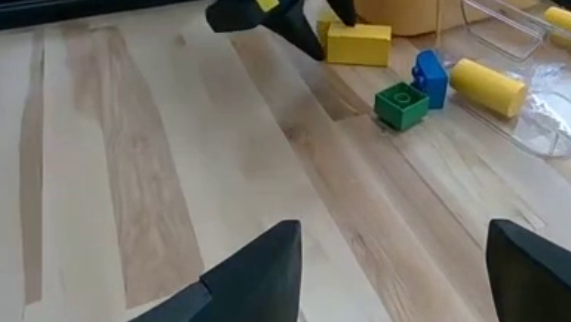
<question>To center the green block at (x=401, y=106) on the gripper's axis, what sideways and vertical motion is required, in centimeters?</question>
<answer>right 3, down 4</answer>
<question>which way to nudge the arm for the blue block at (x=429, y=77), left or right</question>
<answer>right</answer>
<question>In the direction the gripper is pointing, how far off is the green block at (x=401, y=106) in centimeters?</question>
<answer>29</answer>
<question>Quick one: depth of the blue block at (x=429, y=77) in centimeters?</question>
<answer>41</answer>
